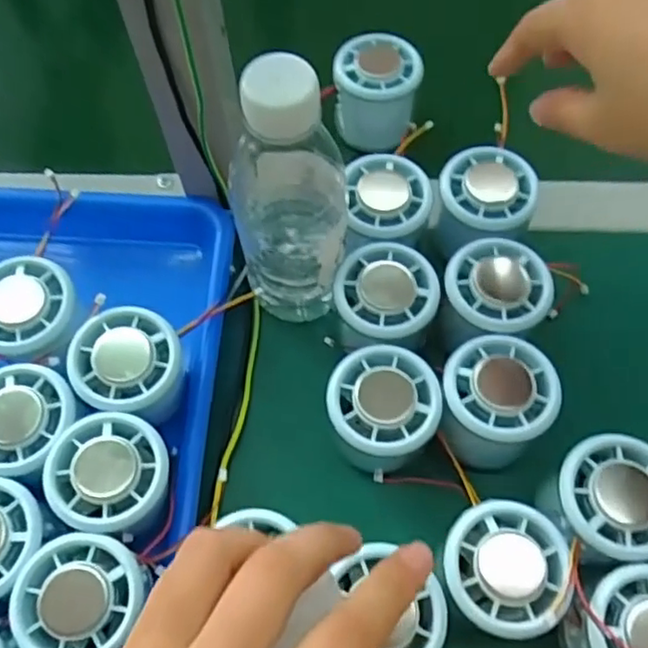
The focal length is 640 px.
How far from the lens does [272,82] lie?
258mm

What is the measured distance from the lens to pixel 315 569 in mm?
206

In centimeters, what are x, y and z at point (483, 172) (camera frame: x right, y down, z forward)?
(9.4, -8.9, 37.9)

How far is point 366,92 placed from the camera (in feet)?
1.38

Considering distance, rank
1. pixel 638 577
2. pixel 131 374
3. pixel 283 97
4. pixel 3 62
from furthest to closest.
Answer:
pixel 3 62
pixel 131 374
pixel 638 577
pixel 283 97

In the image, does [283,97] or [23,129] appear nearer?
[283,97]

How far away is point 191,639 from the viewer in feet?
0.64

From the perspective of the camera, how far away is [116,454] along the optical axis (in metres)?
0.31

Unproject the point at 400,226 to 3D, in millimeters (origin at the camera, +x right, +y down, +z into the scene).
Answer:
(45, -57, 372)

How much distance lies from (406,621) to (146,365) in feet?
0.58

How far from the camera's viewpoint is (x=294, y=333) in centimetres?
40.6

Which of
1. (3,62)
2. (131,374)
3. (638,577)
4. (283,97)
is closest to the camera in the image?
(283,97)

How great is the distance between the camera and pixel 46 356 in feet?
1.14

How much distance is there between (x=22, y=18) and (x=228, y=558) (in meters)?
1.35

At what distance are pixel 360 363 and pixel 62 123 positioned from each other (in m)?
1.32

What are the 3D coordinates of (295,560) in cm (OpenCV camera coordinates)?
(-0.9, 7.5, 20.3)

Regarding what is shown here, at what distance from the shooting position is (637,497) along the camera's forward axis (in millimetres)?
304

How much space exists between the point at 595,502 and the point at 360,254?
17.3 cm

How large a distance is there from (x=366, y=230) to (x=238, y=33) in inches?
18.32

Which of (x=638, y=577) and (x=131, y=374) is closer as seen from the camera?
(x=638, y=577)

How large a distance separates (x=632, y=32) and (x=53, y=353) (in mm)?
306

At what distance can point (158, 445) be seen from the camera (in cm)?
31.9
